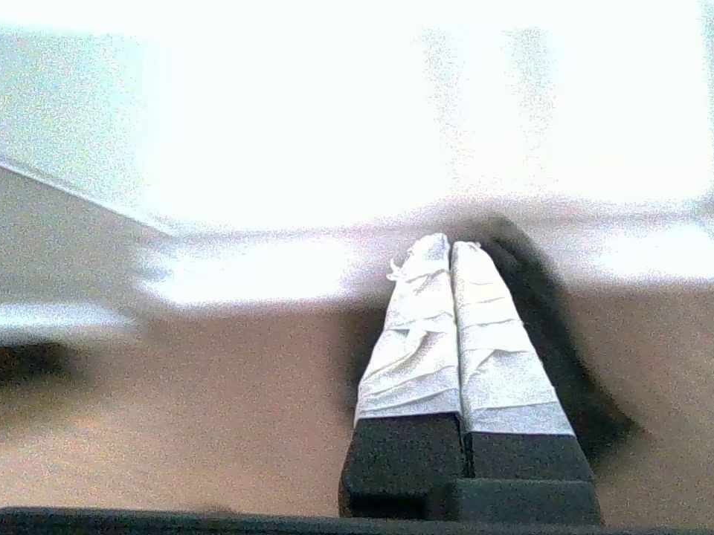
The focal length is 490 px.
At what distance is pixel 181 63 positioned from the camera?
632mm

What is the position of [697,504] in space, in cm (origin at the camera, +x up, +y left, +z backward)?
(-33.4, -47.9, -63.2)

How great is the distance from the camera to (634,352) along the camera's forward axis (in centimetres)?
65.9

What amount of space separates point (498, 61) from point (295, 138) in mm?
290

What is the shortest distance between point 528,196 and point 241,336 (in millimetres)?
420

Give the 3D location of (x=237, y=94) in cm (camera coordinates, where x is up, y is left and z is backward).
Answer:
(21.7, 14.8, -62.9)

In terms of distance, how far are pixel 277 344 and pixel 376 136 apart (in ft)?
0.994

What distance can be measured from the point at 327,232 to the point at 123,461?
1.284 ft

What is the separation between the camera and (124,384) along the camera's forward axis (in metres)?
0.651

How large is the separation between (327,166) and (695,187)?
19.50 inches

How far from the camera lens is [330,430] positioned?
2.108 feet

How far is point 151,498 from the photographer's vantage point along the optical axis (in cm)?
63.1

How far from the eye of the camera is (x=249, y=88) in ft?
2.069

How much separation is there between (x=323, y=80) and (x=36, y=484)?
0.625 m

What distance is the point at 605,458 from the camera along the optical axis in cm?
63.3

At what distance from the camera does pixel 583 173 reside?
62.1 cm

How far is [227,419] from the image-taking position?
0.645 metres

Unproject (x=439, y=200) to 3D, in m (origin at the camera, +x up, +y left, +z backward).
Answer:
(0.085, -0.107, -0.616)
